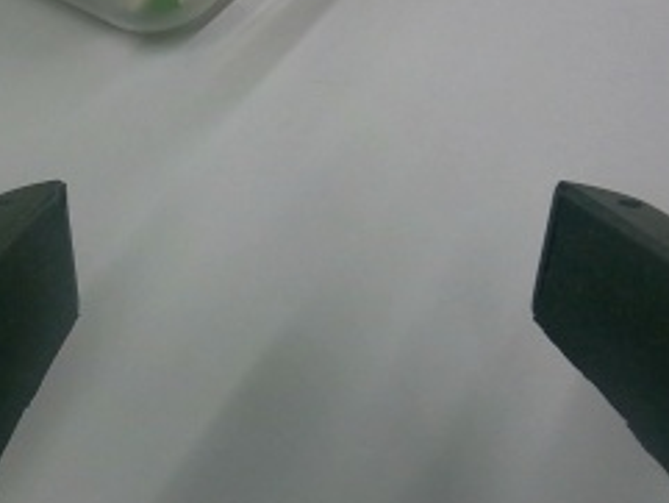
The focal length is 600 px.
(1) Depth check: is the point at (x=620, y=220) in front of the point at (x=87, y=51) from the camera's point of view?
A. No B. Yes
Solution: B.
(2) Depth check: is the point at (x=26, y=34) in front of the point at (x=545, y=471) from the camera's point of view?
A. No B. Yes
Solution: A.
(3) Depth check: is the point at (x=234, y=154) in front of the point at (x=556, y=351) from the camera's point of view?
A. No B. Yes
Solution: A.
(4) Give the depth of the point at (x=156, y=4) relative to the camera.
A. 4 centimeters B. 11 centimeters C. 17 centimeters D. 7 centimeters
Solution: C.
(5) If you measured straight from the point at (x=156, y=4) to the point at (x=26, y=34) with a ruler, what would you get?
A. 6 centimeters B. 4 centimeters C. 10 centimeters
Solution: A.
